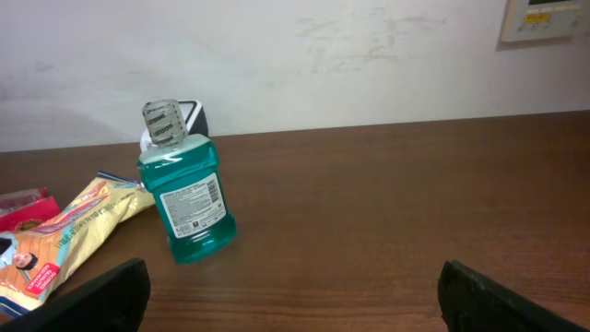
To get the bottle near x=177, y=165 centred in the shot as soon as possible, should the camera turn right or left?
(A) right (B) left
(B) left
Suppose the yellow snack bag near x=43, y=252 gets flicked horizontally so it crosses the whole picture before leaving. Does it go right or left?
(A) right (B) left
(A) right
